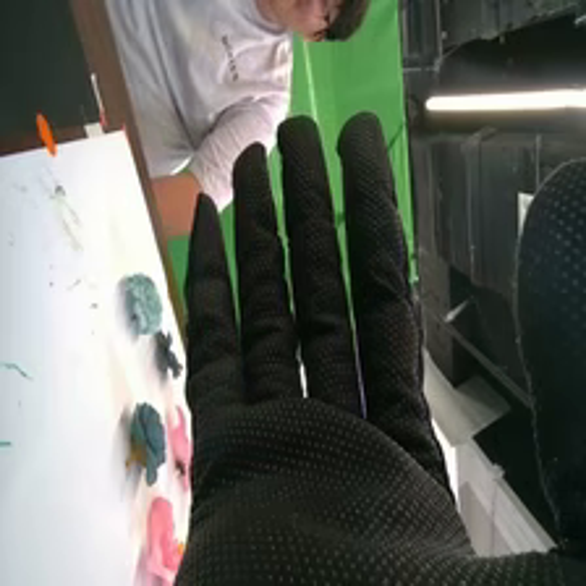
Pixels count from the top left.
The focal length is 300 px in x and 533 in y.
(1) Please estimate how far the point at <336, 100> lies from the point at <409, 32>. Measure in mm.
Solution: 1463 mm
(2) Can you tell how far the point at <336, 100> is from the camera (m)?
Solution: 1.358 m
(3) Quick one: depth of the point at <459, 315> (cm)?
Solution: 253.7 cm
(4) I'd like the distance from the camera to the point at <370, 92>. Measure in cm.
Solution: 136.2 cm
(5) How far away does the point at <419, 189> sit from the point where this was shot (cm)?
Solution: 256.9 cm
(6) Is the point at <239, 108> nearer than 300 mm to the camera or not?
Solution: no
